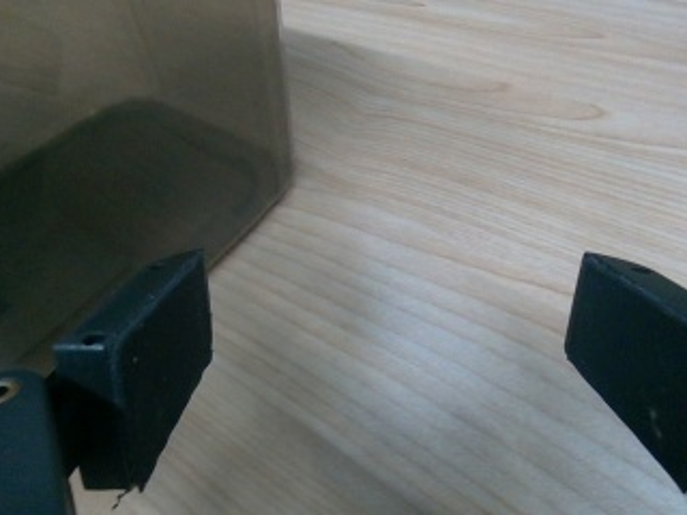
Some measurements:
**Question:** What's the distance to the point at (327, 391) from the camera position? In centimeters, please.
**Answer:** It's 13.2 cm away.

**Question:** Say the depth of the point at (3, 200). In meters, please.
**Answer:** Maybe 0.095 m.

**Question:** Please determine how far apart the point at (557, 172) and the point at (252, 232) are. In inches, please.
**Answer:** About 4.6 in, straight-line.

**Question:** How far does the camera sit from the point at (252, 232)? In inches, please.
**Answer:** About 6.8 in.

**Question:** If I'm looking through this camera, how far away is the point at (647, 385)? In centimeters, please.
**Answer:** It's 7.6 cm away.

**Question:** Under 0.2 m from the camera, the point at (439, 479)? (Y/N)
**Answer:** Y

